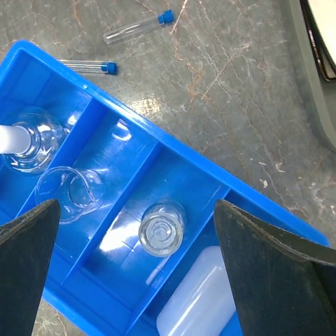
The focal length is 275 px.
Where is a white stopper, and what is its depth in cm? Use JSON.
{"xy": [22, 143], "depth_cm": 27.1}
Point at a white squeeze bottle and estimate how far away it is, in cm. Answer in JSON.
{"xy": [196, 300], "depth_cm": 26.7}
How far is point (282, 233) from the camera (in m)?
0.09
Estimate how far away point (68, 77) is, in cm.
26.0
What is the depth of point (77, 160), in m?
0.34
